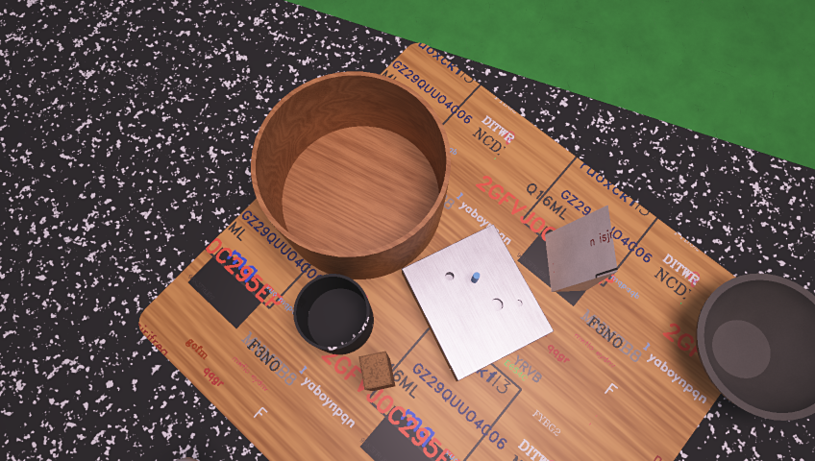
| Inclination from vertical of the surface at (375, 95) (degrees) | 1 |
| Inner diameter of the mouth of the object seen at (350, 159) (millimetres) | 117 |
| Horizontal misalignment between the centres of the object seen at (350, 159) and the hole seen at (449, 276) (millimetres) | 87 |
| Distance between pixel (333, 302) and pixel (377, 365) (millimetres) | 86 |
